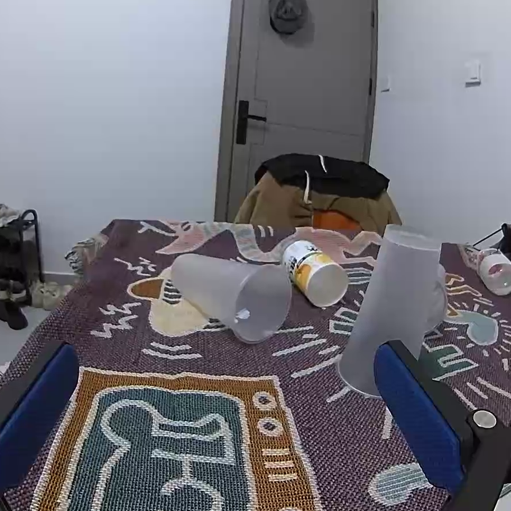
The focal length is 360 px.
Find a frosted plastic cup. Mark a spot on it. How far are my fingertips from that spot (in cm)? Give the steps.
Where the fingertips would meet: pixel (223, 331), depth: about 13.1 cm
Frosted plastic cup: pixel (251, 297), depth: about 36.7 cm
Forward = object depth - fingertip depth = 36.7 - 13.1 = 23.6 cm
Right of the fingertips: about 2.8 cm
Down from the fingertips: about 2.6 cm
Straight-line distance = sqrt(forward^2 + right^2 + down^2) = sqrt(23.6^2 + 2.8^2 + 2.6^2) = 23.9 cm
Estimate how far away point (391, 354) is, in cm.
9.8
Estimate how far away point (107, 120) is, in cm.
174.4
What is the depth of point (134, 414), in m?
0.251
